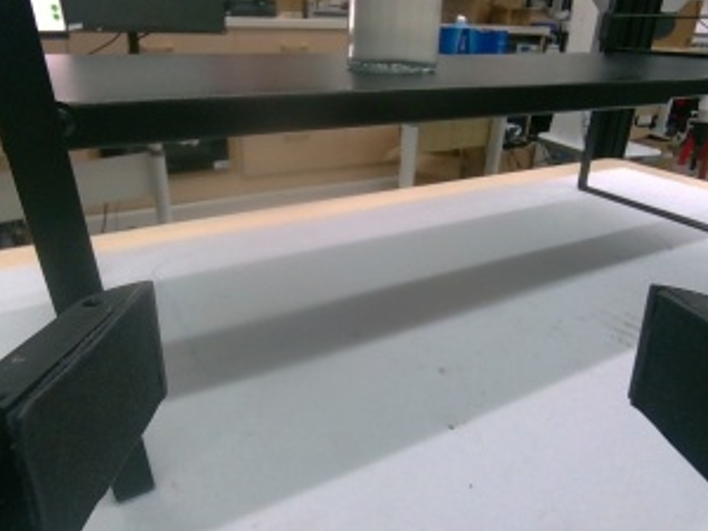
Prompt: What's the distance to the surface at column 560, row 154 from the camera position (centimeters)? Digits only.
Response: 262.4

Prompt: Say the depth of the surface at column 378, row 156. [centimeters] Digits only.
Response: 286.4

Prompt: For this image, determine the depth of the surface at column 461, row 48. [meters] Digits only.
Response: 1.832

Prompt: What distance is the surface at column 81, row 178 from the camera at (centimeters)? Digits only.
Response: 160.5

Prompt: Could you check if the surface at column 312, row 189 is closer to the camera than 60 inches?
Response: no

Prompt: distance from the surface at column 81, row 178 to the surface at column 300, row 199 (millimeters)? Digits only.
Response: 1213

